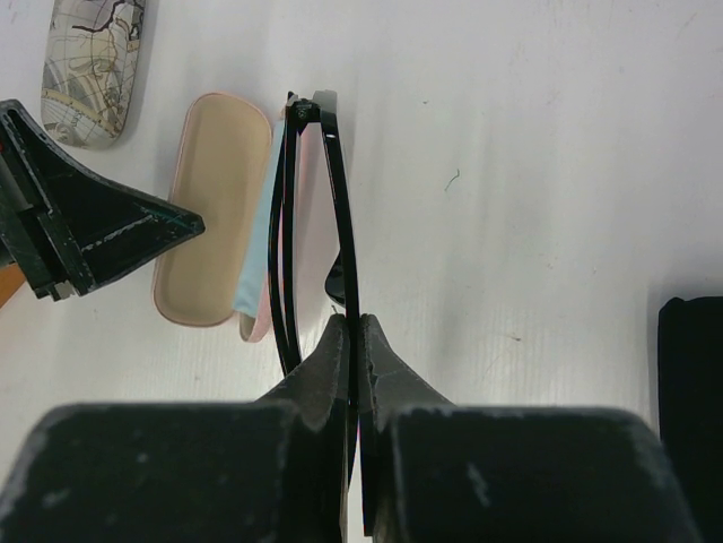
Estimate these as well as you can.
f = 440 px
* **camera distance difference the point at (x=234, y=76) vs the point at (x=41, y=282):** 0.123 meters
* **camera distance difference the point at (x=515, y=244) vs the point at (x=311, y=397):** 0.203 meters
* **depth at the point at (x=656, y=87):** 0.271 meters
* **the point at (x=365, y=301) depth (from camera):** 0.302 meters
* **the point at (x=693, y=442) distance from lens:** 0.243 meters
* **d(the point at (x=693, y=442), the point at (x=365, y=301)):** 0.206 meters
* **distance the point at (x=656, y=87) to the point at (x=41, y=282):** 0.366 meters
